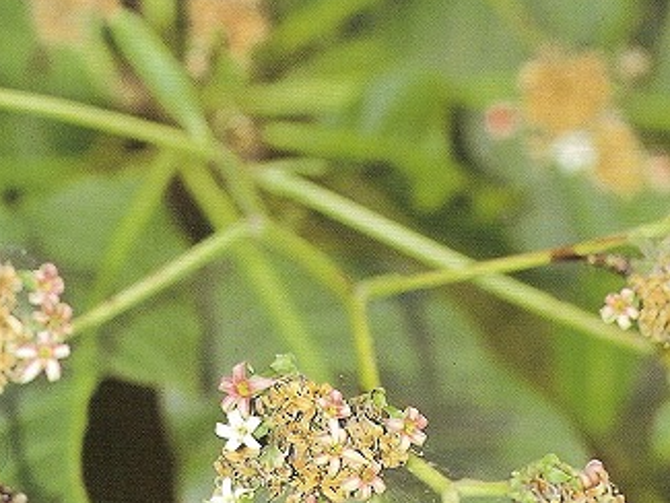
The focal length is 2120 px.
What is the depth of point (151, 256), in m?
0.428
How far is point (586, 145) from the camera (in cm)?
44.9
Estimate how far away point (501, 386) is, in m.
0.429
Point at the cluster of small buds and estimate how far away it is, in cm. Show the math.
Pixel: (306, 452)
Opposite edges: (223, 446), (407, 458)
Size in the image = sqrt((407 - 223)^2 + (458 - 446)^2) = 184 px
Physical size: about 3.4 cm
Depth = focal length * physical size / size in the image = 2120 * 3.4 / 184 = 39.2 cm
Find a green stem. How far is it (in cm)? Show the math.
Pixel: (442, 256)
Opposite edges: (256, 170), (652, 351)
Size in the image = sqrt((652 - 256)^2 + (351 - 170)^2) = 435 px
Physical size: about 8.9 cm
Depth = focal length * physical size / size in the image = 2120 * 8.9 / 435 = 43.4 cm
